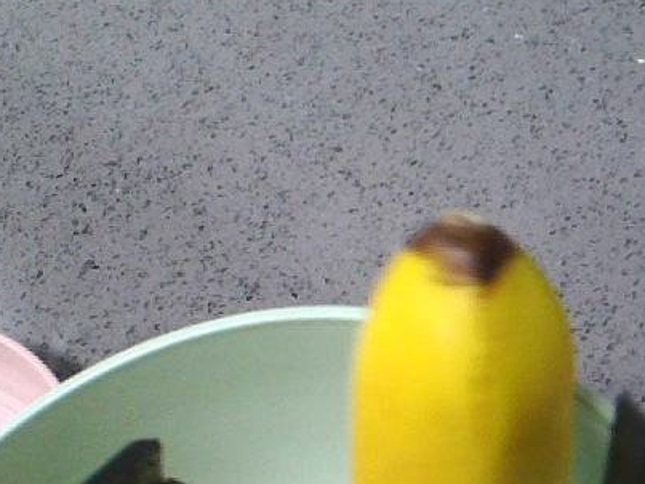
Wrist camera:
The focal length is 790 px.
Tell me the distance from the camera to the banana located at (466,455).
Answer: ~10.9 cm
Tell me the distance from the camera to the point at (400,98).
Answer: ~33.3 cm
Tell me the distance from the camera to the point at (256,335).
Answer: ~18.3 cm
Tell me the distance from the camera to the point at (477,23).
Answer: ~34.3 cm
Tell me the distance from the camera to the point at (520,327).
Answer: ~10.8 cm
Tell me the distance from the camera to the point at (186,284).
Answer: ~31.1 cm
How far is the point at (562,271) from where the picture was taken?
Answer: ~27.0 cm
